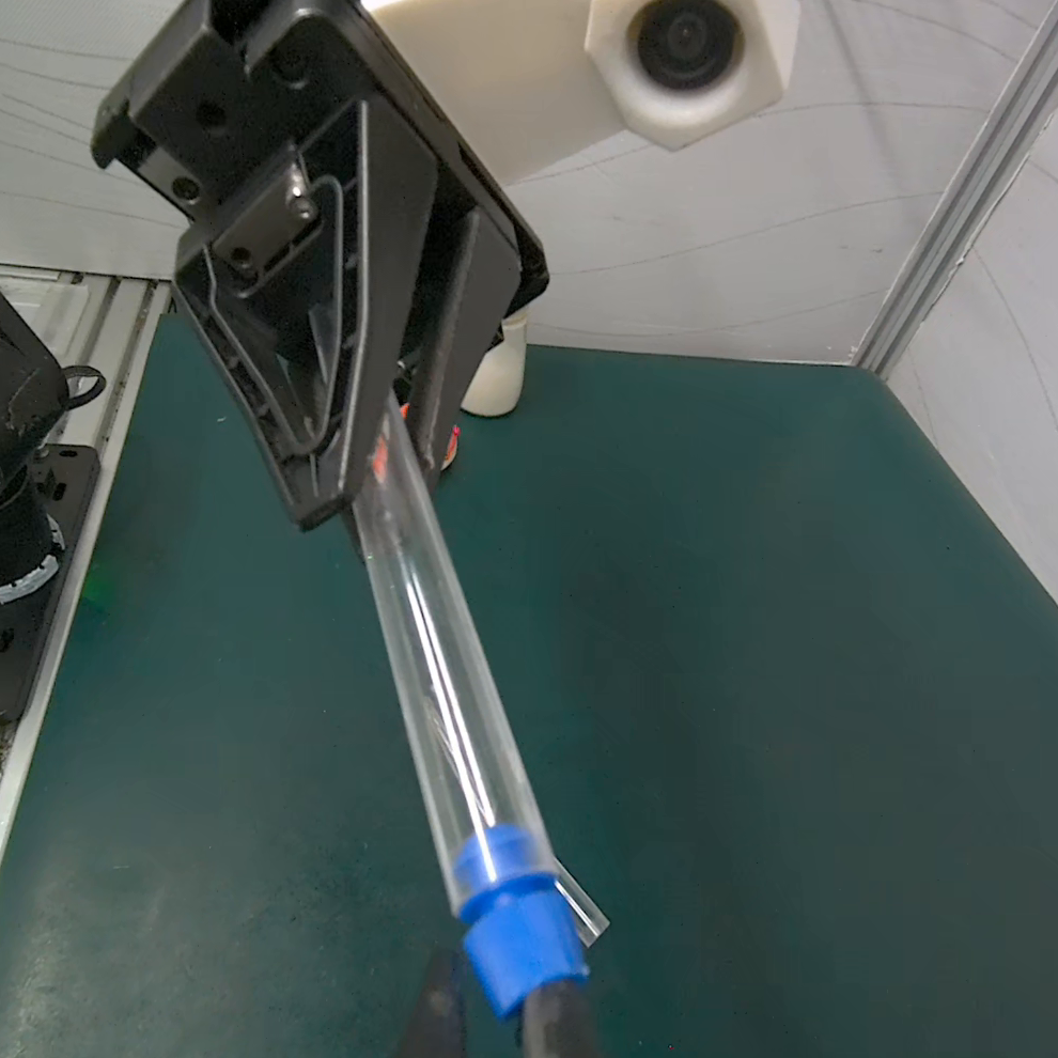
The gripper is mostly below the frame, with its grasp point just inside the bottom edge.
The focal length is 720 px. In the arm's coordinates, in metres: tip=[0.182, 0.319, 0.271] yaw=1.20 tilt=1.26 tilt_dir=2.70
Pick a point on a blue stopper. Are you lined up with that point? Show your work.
Blue stopper: pixel (515, 945)
Where the gripper would land if lowered straight down: (488, 992)
Gap right in the image ≈ 0.002 m
Gap up in the image ≈ 0.002 m
Image right, in the arm's axes = (cos(yaw), sin(yaw)) = (cos(1.20), sin(1.20)) = (0.362, 0.932)
Image up, in the arm's axes = (-sin(yaw), cos(yaw)) = (-0.932, 0.362)
Move = gap right * image right + gap up * image up = 0.002 * (0.362, 0.932) + 0.002 * (-0.932, 0.362) = (-0.001, 0.003) m
Goal = tip + move = (0.182, 0.319) + (-0.001, 0.003) = (0.181, 0.322) m
Distance to move = sqrt((-0.001)^2 + 0.003^2) = 0.003 m
Lined up (within 0.02 m)? 0.003 < 0.02, so yes
